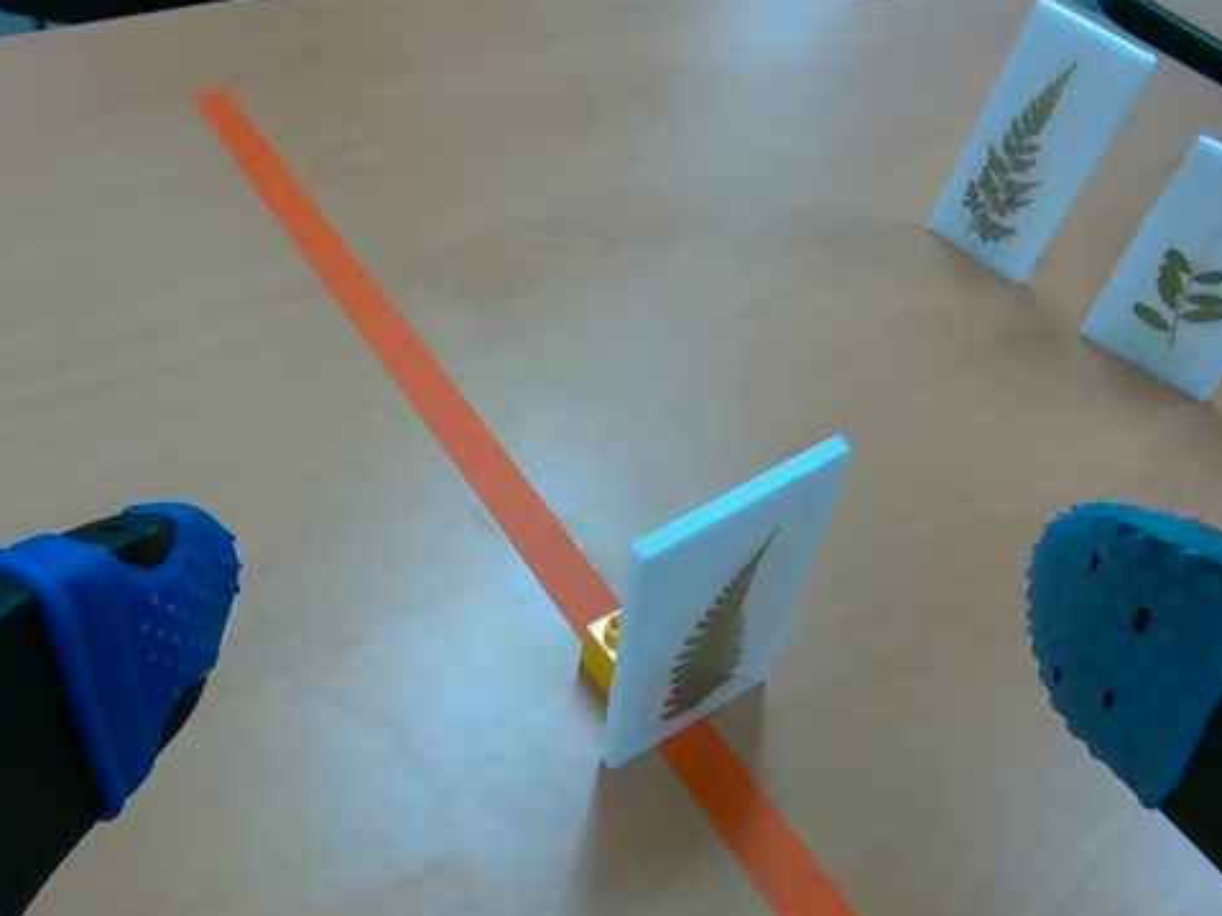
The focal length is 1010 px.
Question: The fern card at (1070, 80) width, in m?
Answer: 0.052 metres

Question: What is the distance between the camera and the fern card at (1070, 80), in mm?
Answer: 421 millimetres

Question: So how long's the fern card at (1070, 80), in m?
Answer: 0.110 metres

